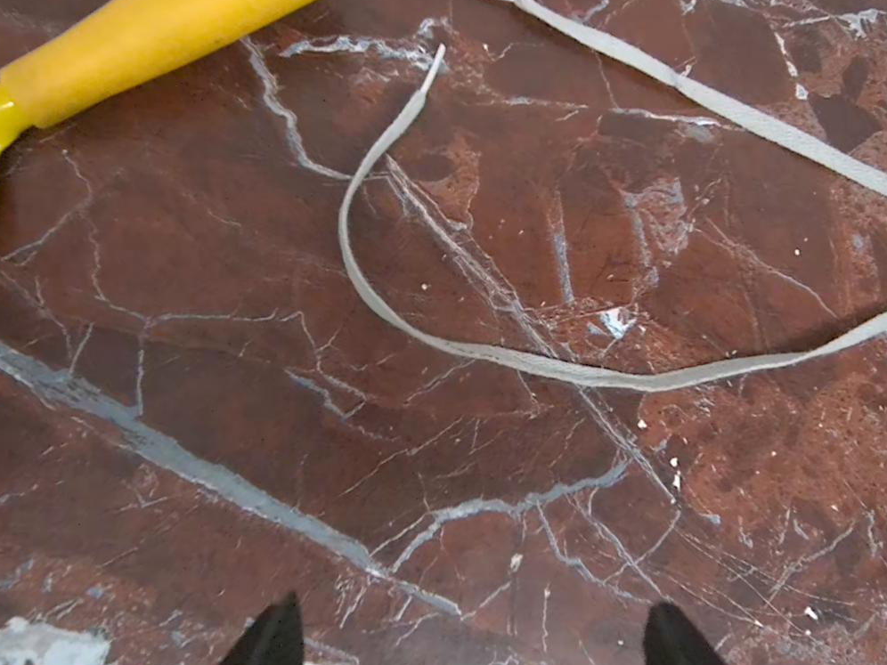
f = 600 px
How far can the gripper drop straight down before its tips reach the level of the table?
I'd estimate 88 millimetres.
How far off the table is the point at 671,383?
It's 0 millimetres up.
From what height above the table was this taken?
The camera is at 188 millimetres.
